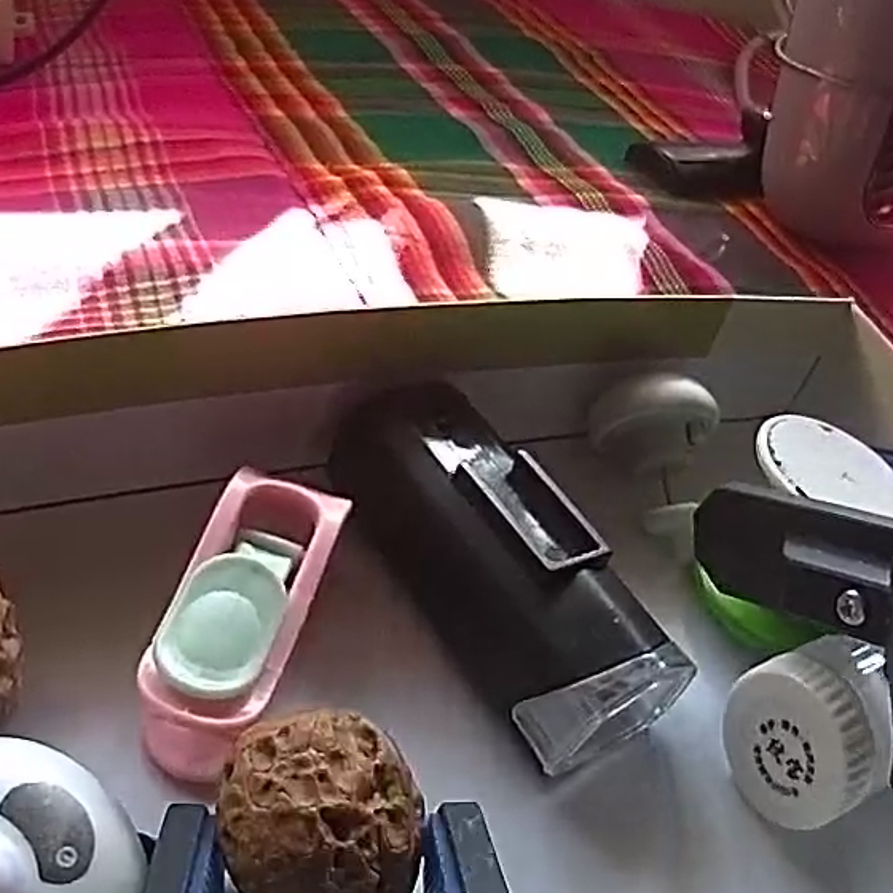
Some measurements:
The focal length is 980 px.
<question>Would the pink clip have a smaller row number than the brown wrinkled walnut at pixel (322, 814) in an image array where row 0 is the top?</question>
<answer>yes</answer>
<question>Would nudging the brown wrinkled walnut rightward in the camera's view give it more room from the white round cap at pixel (810, 721)?</question>
<answer>no</answer>
<question>Imagine showing someone this image flipped left-to-right; which object would they see farther right, the white round cap at pixel (810, 721) or the pink clip?</question>
<answer>the pink clip</answer>
